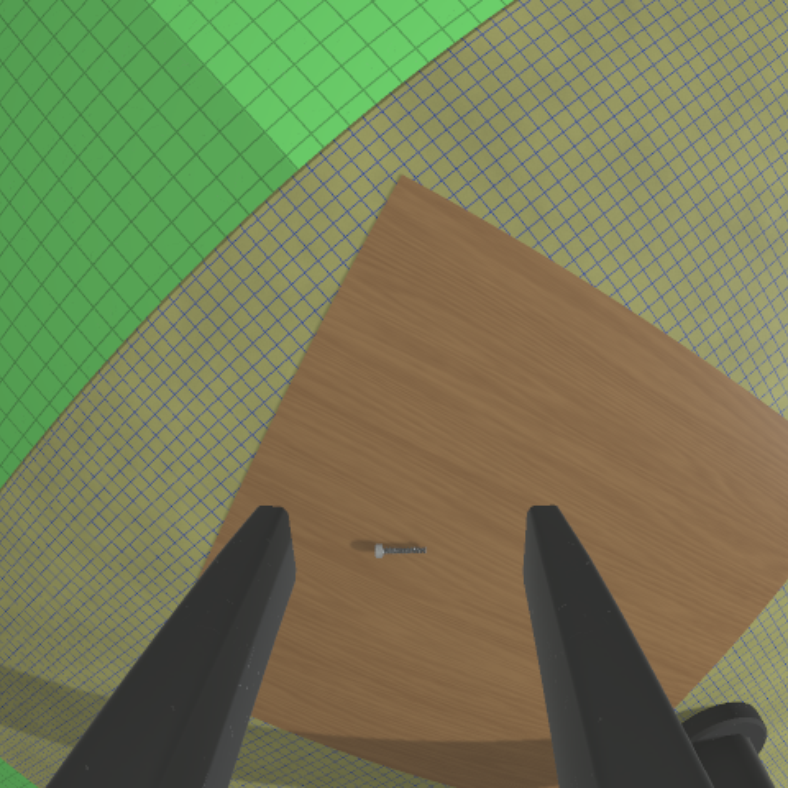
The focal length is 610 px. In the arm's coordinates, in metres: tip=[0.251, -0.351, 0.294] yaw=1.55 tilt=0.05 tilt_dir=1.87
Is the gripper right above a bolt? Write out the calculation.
Bolt: at (396, 550)
Spot straight below the gripper: (409, 326)
Gap right in the image ≈ -0.010 m
Gap up in the image ≈ -0.123 m
Image right, in the arm's axes = (cos(yaw), sin(yaw)) = (cos(1.55), sin(1.55)) = (0.021, 1.000)
Image up, in the arm's axes = (-sin(yaw), cos(yaw)) = (-1.000, 0.021)
Move = gap right × image right + gap up × image up = -0.010 × (0.021, 1.000) + (-0.123) × (-1.000, 0.021) = (0.123, -0.013) m
Goal = tip + move = (0.251, -0.351) + (0.123, -0.013) = (0.374, -0.364) m
Distance to move = √(0.123² + (-0.013)²) = 0.124 m
Lined up (within 0.02 m)? 0.124 ≥ 0.02, so no
